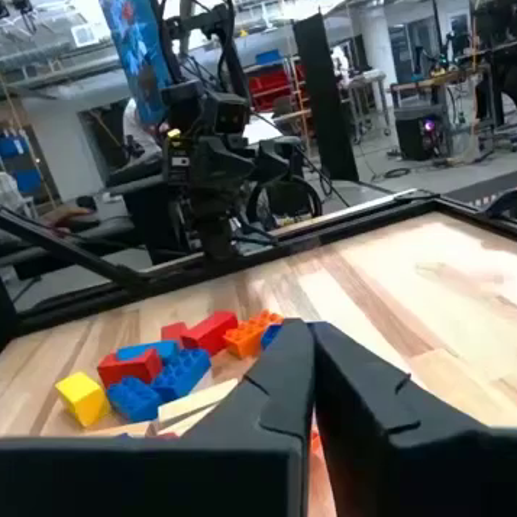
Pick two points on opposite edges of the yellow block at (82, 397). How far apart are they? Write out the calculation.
Real span ≈ 3.5 cm
Endpoints: (67, 407), (100, 387)
Span in the image = √((100 - 67)² + (407 - 387)²) = 39 px
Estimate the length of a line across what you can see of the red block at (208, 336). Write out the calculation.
Real span ≈ 6.2 cm
Endpoints: (190, 348), (237, 319)
Span in the image = √((237 - 190)² + (348 - 319)²) = 55 px
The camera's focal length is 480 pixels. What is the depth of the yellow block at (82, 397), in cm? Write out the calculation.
Depth = focal length · real span / span in the image = 480 · 3.5 / 39 = 43.1 cm
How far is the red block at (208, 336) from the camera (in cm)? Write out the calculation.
Depth = focal length · real span / span in the image = 480 · 6.2 / 55 = 54.1 cm
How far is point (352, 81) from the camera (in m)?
4.882
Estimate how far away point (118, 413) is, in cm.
45.9
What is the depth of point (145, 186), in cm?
108.9
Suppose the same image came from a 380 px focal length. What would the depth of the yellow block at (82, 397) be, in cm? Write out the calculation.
Depth = focal length · real span / span in the image = 380 · 3.5 / 39 = 34.1 cm
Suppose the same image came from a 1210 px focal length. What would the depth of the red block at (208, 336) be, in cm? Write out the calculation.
Depth = focal length · real span / span in the image = 1210 · 6.2 / 55 = 136.4 cm
